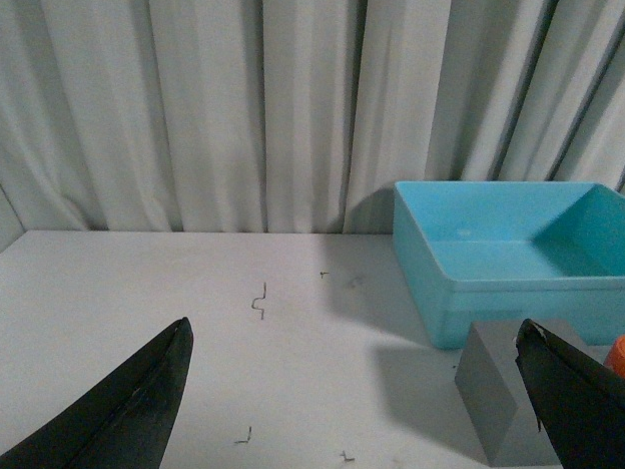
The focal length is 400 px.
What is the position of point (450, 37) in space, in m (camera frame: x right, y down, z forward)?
(0.170, -0.243, 0.494)

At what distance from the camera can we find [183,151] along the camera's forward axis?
55.4 centimetres

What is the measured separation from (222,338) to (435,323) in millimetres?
235

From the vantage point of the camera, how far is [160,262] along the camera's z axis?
56.9 cm

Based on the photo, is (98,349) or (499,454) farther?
(98,349)

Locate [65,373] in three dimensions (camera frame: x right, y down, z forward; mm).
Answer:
(-254, 143, 404)

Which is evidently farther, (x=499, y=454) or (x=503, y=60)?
(x=503, y=60)

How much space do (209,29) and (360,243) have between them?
35.4cm

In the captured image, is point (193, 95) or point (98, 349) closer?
point (98, 349)

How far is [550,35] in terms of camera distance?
0.493 meters

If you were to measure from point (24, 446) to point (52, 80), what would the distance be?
59.3 centimetres

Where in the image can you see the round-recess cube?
[506,404]

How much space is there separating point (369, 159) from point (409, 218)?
0.111 meters

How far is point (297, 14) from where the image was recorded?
0.458 meters

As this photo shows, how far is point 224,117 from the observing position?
531 millimetres

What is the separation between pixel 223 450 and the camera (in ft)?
1.106

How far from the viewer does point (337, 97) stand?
1.703 ft

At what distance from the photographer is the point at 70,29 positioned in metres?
0.467
